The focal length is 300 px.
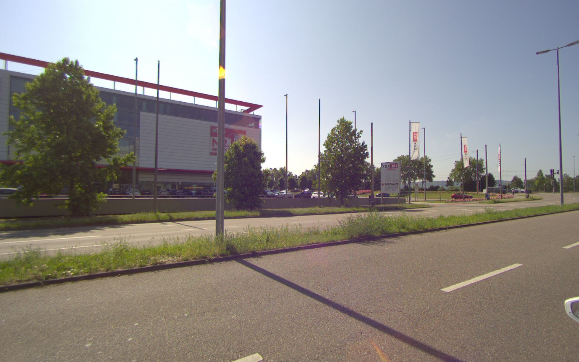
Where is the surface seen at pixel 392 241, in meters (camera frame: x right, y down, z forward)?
(2.69, 1.50, 7.93)

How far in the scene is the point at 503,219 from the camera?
1314 cm

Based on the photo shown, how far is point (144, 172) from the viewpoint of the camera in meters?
75.9

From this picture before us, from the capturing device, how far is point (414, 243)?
769cm

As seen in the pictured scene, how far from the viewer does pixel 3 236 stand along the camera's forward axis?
35.2 ft

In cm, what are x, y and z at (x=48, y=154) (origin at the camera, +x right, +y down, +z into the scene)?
(-1445, -165, 1766)

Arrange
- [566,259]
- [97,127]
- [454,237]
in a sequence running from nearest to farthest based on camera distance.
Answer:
[566,259], [454,237], [97,127]

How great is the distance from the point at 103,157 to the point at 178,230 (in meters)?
15.8

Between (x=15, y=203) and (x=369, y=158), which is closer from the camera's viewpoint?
(x=15, y=203)

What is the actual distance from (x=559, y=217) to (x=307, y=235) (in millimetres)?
13619

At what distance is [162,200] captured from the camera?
95.0 feet

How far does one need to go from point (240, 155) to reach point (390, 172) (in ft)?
77.4

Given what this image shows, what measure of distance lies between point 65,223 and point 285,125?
1058 inches

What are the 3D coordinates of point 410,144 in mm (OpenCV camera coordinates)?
(16720, -5284, 41724)

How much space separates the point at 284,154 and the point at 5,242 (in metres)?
30.5

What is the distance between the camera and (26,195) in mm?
20408

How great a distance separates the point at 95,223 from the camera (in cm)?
1571

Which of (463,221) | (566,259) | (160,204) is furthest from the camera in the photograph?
(160,204)

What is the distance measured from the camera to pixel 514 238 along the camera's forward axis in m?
8.58

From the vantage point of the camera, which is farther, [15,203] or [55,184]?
[15,203]

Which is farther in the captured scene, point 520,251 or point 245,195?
point 245,195

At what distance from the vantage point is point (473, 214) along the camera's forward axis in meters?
14.1

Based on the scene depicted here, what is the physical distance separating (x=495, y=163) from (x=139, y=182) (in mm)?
76134
